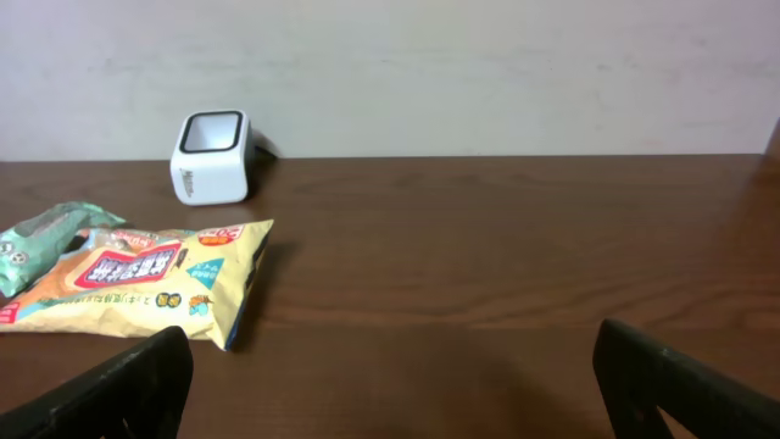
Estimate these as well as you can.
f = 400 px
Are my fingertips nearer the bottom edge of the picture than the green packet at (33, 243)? yes
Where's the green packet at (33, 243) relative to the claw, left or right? left
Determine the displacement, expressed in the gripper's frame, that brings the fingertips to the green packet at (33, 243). 32.8 cm to the left, then 10.1 cm down, then 24.6 cm forward
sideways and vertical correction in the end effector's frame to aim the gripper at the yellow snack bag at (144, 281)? 19.4 cm to the left, then 10.4 cm down
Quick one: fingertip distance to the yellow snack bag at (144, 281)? 29.0 cm
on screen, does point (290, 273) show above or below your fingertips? above
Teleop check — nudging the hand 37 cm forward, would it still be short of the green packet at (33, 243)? no
